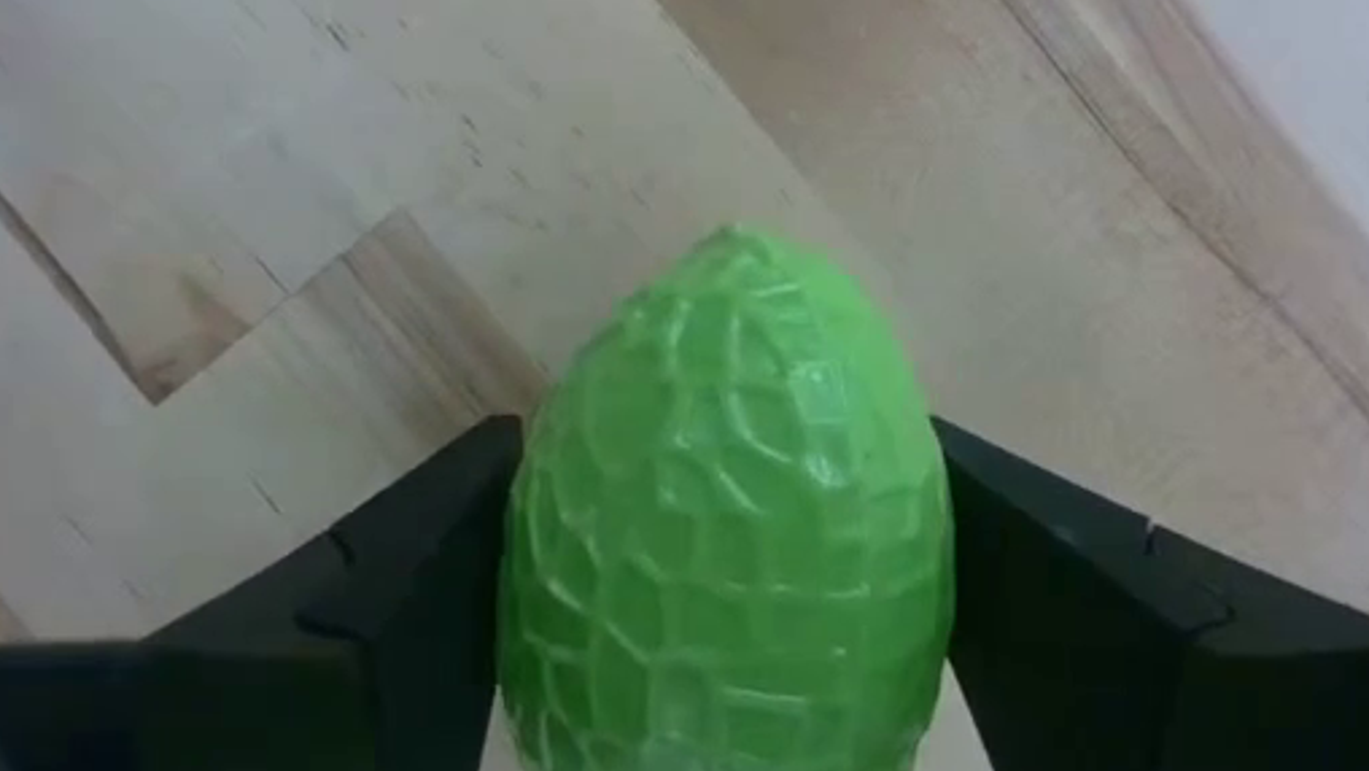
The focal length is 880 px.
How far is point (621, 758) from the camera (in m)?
0.074
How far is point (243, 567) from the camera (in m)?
0.119
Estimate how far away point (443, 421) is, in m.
0.120
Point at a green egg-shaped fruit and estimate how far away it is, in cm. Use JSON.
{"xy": [728, 580], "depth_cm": 7.3}
